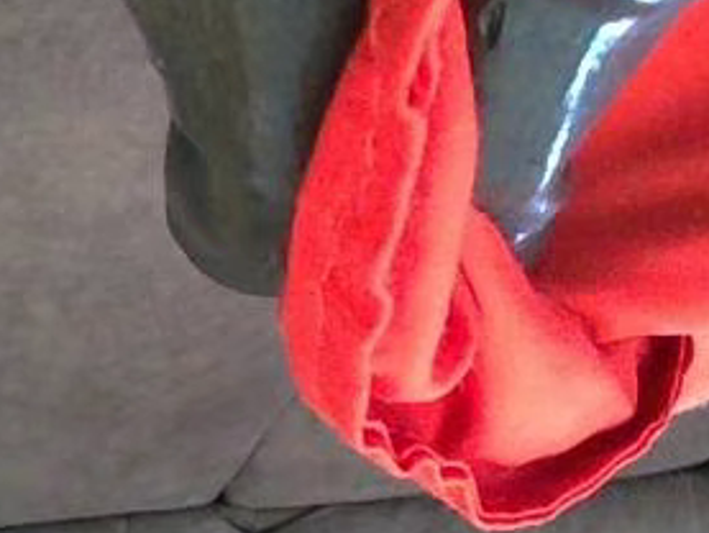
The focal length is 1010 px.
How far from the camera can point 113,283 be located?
1.611 feet

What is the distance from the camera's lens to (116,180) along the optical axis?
443 millimetres

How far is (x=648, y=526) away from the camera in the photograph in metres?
0.87

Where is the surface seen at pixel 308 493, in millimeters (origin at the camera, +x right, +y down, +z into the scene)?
(-36, 175, 772)

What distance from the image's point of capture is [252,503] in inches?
30.38

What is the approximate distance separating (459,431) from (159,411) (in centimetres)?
54.2

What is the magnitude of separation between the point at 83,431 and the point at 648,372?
21.16 inches

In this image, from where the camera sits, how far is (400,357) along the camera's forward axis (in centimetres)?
6.4

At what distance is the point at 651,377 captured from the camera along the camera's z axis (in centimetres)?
9.5

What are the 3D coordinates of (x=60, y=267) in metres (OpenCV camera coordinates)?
(-0.137, 0.001, 0.470)

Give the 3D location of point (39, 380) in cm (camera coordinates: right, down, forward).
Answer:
(-16.7, 6.1, 53.4)

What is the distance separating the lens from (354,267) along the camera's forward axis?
0.06 metres

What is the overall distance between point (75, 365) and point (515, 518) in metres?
0.48

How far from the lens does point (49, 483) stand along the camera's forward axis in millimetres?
632

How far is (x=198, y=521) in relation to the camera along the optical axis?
747 mm
